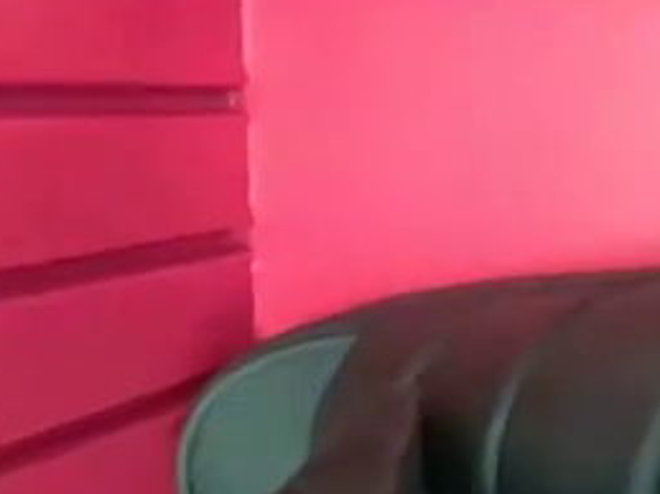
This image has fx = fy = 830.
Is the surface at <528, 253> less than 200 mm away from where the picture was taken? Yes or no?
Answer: Yes
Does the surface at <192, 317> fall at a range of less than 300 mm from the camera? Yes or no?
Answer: Yes
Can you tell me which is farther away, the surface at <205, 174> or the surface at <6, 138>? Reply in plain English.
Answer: I'd go with the surface at <205, 174>.
